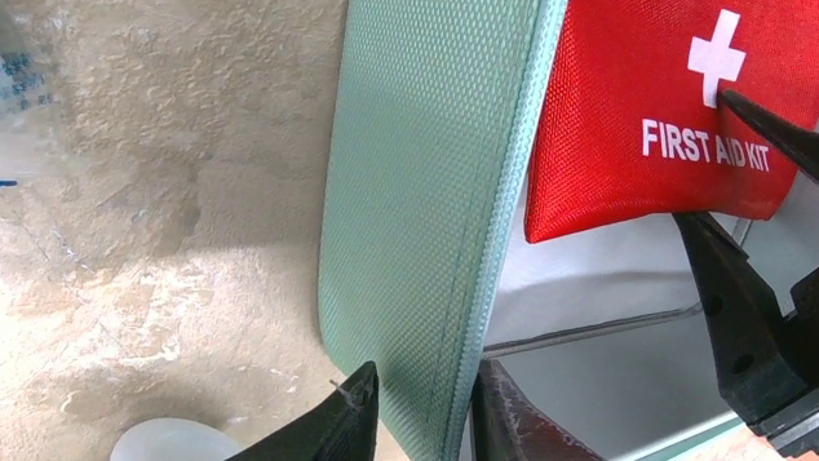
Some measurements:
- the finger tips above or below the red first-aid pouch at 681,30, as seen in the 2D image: below
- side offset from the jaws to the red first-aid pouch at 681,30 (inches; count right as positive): 3.3
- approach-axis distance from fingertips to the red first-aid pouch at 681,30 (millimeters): 113
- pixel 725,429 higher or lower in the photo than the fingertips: lower
